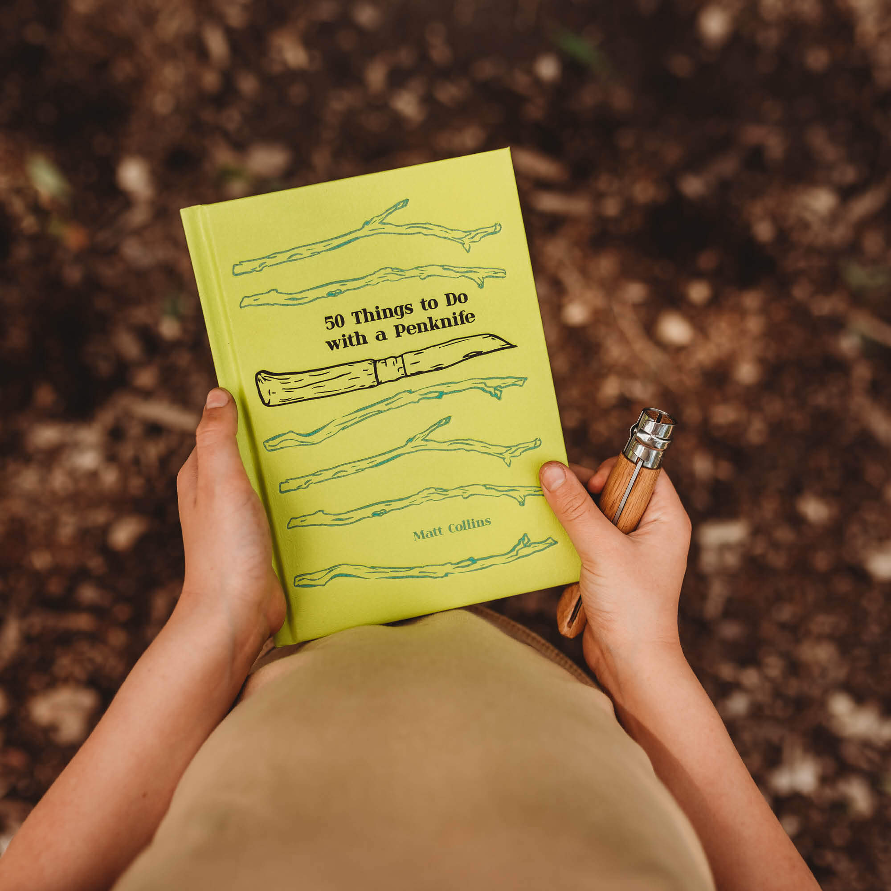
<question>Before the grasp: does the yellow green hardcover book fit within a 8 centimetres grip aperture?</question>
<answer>no</answer>
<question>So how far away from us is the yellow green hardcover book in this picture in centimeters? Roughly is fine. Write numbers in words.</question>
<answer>thirty centimetres</answer>
